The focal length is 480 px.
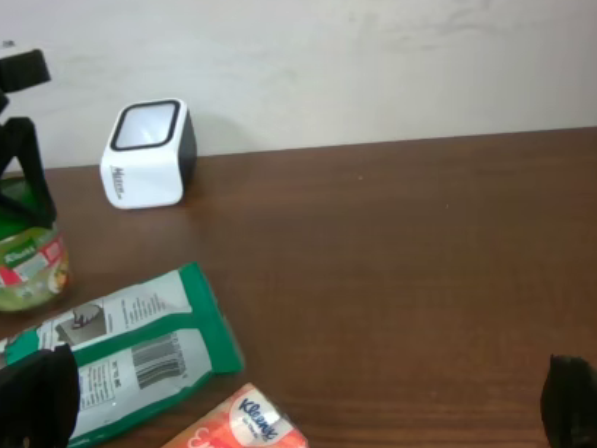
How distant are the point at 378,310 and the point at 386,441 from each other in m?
0.106

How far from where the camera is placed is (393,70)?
56.0 cm

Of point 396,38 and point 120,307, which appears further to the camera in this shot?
point 396,38

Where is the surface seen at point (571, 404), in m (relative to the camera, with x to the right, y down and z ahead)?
(0.049, 0.032, 0.086)

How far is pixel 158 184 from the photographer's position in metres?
0.520

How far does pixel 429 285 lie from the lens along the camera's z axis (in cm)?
36.7

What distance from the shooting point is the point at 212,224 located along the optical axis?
488 mm

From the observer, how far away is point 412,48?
1.786ft

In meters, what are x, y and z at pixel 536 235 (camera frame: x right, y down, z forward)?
(0.202, 0.010, 0.402)

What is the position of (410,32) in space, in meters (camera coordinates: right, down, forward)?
(0.129, -0.220, 0.534)

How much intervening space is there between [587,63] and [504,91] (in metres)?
0.092

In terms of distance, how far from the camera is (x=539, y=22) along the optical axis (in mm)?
514

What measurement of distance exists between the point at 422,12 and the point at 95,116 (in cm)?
44.0

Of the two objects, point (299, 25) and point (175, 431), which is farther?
point (299, 25)

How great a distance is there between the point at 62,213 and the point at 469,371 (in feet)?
1.548

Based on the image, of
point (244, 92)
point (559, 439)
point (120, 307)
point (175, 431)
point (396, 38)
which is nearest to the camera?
point (559, 439)

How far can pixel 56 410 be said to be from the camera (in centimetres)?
9.5

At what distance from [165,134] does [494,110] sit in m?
0.393

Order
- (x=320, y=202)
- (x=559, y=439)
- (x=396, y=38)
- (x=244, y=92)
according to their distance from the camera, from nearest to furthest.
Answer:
1. (x=559, y=439)
2. (x=320, y=202)
3. (x=396, y=38)
4. (x=244, y=92)

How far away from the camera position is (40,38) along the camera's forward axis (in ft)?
1.922

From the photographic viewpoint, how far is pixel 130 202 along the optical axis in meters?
0.533

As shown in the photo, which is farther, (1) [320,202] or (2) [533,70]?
(2) [533,70]

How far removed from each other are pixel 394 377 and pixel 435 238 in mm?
157
